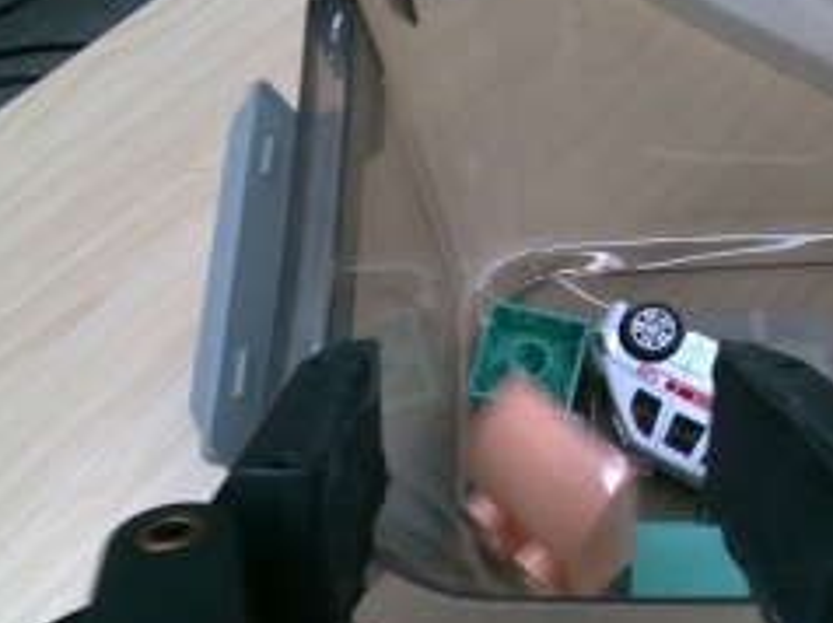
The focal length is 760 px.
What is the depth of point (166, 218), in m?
0.298
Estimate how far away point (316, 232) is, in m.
0.137
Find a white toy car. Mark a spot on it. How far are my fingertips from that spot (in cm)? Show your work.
Where the fingertips would meet: at (546, 414), depth ≈ 11.4 cm
White toy car: at (656, 355), depth ≈ 20.8 cm
Ahead = object depth − fingertip depth = 20.8 − 11.4 = 9.4 cm
Right of the fingertips ≈ 3.8 cm
Down from the fingertips ≈ -1.0 cm
Total distance = √(ahead² + right² + down²) = √(9.4² + 3.8² + (-1.0)²) = 10.2 cm
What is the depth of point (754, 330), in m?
0.256
